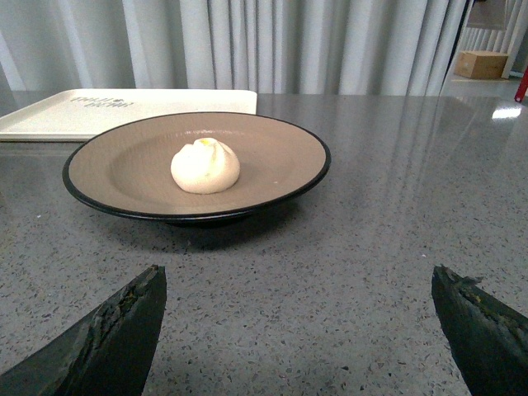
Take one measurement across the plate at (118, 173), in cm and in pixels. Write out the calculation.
True size ~ 20.5 cm
Opposite edges: (63, 167), (328, 167)
Size in pixels = 328 - 63 = 265 px
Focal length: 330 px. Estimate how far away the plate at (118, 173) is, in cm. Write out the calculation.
Distance from the camera = focal length * true size / size in pixels = 330 * 20.5 / 265 = 25.5 cm
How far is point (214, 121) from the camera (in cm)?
37.1
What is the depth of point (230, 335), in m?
0.18
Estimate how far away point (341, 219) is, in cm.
28.5
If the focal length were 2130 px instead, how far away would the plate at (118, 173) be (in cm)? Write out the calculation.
Distance from the camera = focal length * true size / size in pixels = 2130 * 20.5 / 265 = 164.8 cm
